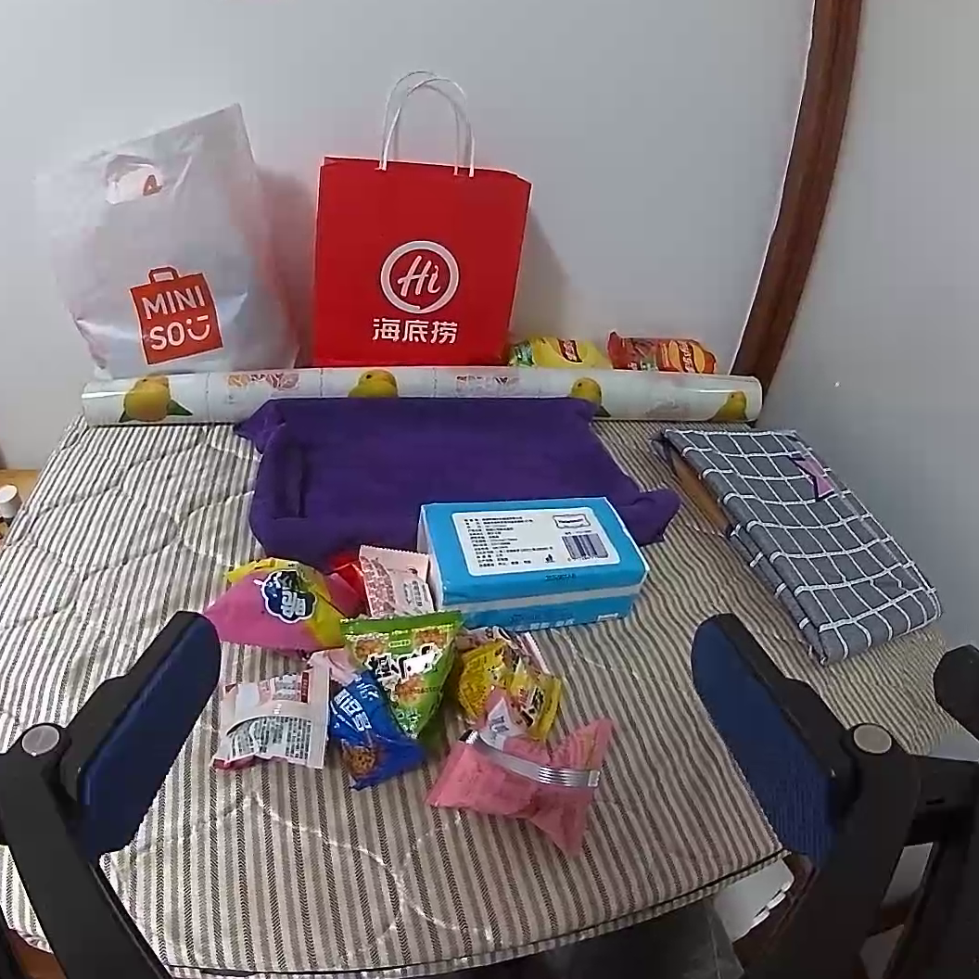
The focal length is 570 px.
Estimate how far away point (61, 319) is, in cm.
62.5
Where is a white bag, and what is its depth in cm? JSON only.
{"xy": [159, 239], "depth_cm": 47.5}
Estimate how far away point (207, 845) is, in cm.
23.7
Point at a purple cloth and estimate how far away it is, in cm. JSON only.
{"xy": [350, 469], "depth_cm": 54.2}
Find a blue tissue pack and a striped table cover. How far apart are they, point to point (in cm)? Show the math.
Blue tissue pack: at (556, 562), depth ≈ 38.8 cm
Striped table cover: at (268, 871), depth ≈ 23.3 cm
Difference across the image ≈ 22.6 cm
Depth difference = 38.8 − 23.3 = 15.5 cm
Distance = √(difference across the image² + depth difference²) = √(22.6² + 15.5²) = 27.4 cm
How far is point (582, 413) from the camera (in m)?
0.630
